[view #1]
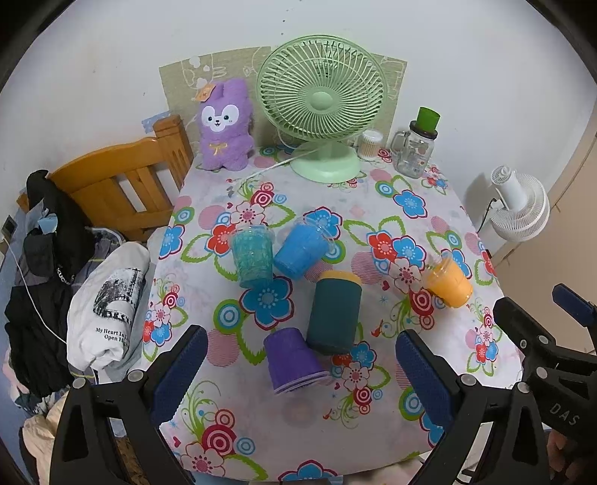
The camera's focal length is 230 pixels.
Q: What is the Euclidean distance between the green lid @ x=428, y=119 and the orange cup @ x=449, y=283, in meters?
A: around 0.368 metres
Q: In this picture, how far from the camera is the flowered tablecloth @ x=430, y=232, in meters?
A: around 0.435 metres
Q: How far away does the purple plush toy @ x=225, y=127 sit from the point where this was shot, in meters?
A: around 0.454 metres
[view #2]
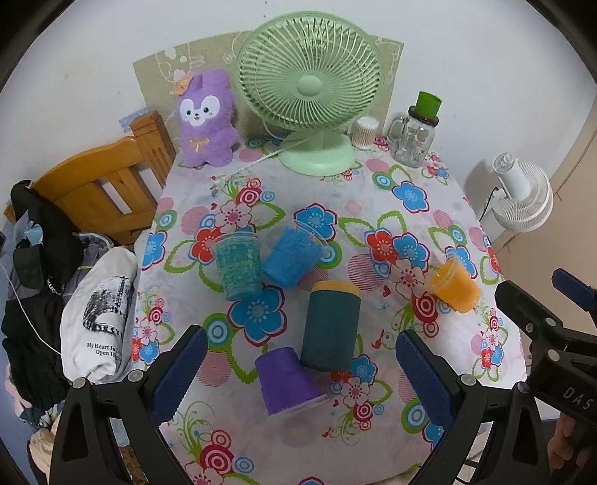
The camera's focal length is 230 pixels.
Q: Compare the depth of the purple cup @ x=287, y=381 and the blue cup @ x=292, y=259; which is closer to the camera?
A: the purple cup
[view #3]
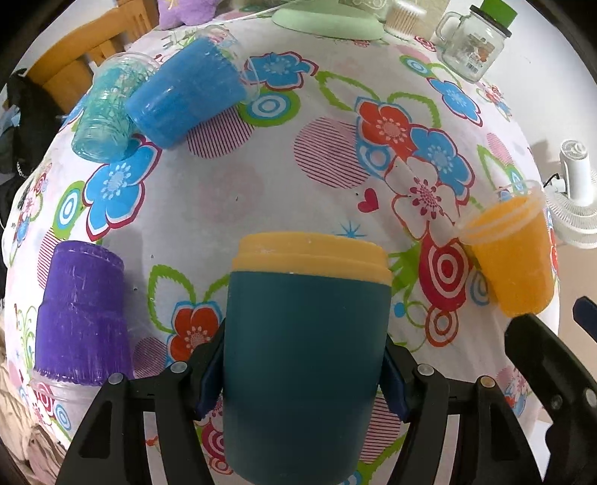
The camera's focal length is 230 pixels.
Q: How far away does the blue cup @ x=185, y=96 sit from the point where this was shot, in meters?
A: around 0.112 metres
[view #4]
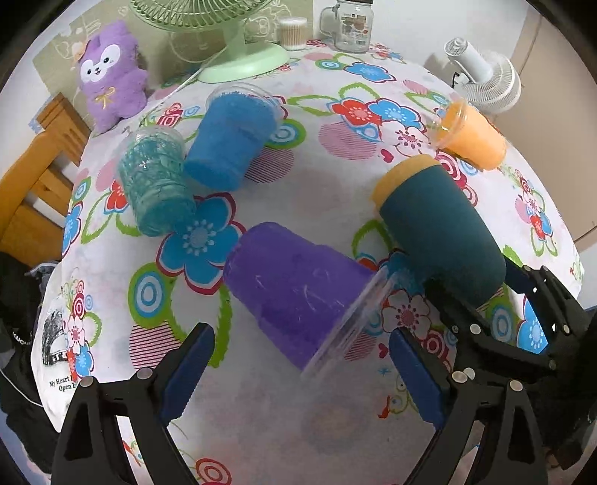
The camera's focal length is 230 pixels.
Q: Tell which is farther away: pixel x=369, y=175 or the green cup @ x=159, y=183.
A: pixel x=369, y=175
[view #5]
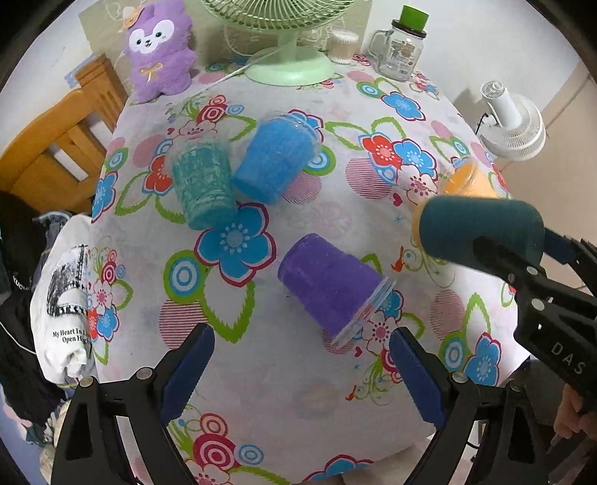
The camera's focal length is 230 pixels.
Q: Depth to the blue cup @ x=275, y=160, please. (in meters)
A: around 0.207 metres
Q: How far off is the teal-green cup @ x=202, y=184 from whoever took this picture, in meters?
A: around 0.192 metres
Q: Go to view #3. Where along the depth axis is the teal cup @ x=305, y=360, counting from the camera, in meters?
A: around 0.065 metres
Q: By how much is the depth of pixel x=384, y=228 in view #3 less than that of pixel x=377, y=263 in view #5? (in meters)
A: 0.094 metres
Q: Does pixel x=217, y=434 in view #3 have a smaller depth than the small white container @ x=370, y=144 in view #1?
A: yes
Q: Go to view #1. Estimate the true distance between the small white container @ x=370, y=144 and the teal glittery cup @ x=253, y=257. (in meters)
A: around 0.420 metres
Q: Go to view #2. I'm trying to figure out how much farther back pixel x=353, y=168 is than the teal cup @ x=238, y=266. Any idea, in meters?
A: around 0.193 metres
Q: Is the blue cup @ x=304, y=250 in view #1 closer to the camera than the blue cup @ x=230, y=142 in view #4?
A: no
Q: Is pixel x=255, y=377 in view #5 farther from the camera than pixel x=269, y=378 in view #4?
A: yes
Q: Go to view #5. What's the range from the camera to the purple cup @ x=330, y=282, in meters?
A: around 0.166 metres
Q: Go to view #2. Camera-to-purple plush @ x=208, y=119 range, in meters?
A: around 0.397 metres
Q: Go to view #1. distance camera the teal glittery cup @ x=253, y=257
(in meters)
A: around 0.328 metres
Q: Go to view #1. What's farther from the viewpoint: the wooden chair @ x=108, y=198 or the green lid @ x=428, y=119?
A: the wooden chair
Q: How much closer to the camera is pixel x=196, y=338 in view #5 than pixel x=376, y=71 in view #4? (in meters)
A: 0.218 metres
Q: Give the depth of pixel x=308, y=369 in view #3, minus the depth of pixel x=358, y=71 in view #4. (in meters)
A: -0.239 metres
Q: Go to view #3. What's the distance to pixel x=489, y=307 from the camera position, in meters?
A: around 0.130 metres
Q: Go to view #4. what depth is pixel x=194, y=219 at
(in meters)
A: around 0.191 metres
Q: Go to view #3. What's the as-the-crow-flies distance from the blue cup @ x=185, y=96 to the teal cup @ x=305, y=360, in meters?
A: around 0.156 metres
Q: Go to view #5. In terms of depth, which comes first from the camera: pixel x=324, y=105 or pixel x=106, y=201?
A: pixel x=106, y=201
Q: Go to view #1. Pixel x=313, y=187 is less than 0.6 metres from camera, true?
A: yes
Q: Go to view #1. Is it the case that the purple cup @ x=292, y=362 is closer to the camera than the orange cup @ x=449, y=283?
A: yes
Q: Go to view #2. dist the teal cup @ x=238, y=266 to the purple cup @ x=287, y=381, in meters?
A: around 0.153 metres
